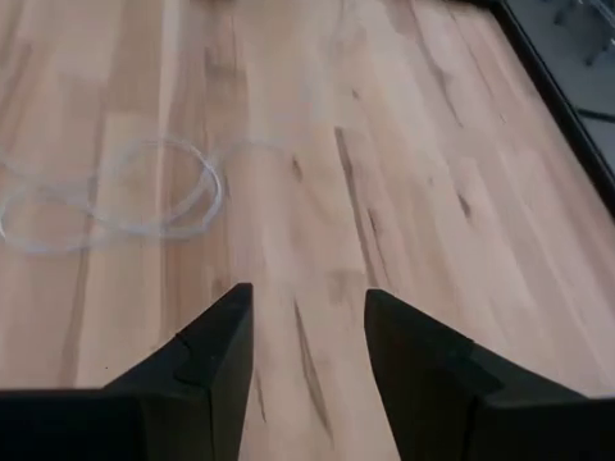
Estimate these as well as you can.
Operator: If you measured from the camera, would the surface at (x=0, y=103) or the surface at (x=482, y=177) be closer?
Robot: the surface at (x=0, y=103)
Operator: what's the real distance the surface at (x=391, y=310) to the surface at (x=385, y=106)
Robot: 17.2 inches
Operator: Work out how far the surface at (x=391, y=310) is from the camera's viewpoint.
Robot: 3.6 inches
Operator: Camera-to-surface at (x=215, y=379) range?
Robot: 2.4 inches
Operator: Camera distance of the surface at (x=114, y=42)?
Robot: 15.5 inches
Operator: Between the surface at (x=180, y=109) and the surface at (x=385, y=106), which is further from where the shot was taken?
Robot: the surface at (x=385, y=106)
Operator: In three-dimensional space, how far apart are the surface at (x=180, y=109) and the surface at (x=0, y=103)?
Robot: 5.7 inches
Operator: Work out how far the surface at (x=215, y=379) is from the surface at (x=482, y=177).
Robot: 19.0 inches
